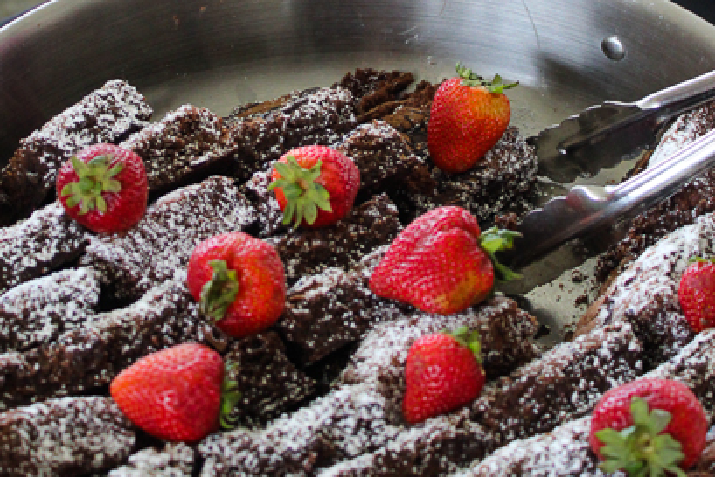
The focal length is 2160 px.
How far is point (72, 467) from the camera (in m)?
0.750
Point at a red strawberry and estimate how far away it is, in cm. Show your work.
Pixel: (441, 262)
Edges: (369, 283), (511, 241)
Span in the image = √((511 - 369)² + (283 - 241)²) = 148 px
True span ≈ 5.5 cm
Depth = focal length · true span / span in the image = 2160 · 5.5 / 148 = 80.3 cm
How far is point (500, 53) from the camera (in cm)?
92.3
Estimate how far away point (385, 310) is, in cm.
80.8
